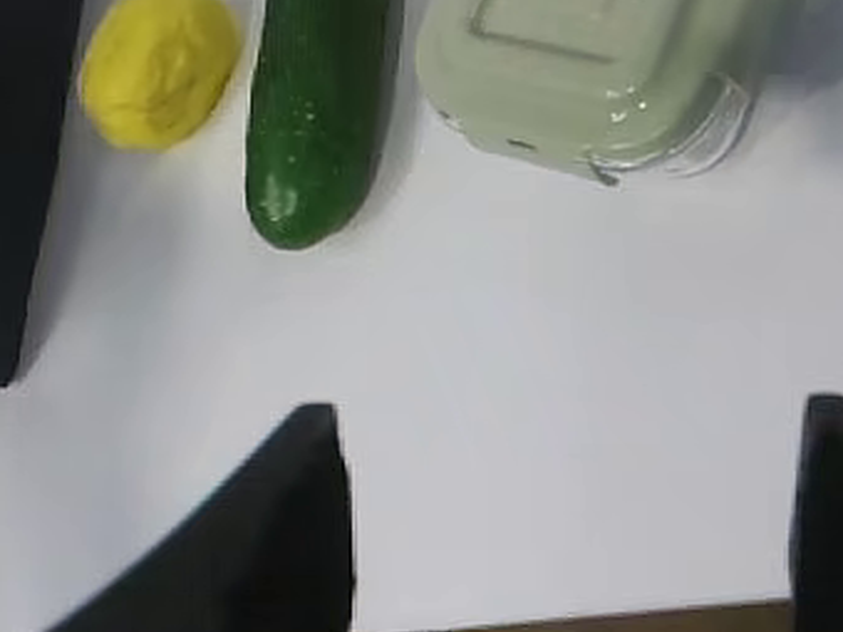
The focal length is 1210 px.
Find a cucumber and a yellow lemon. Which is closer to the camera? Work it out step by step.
Cucumber: pixel (316, 92), depth ≈ 39.5 cm
Yellow lemon: pixel (162, 50), depth ≈ 44.0 cm
Compare the depths: 39.5 < 44.0
Closer to the camera: cucumber
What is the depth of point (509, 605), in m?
0.346
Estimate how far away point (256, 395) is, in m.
0.411
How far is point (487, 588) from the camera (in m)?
0.351
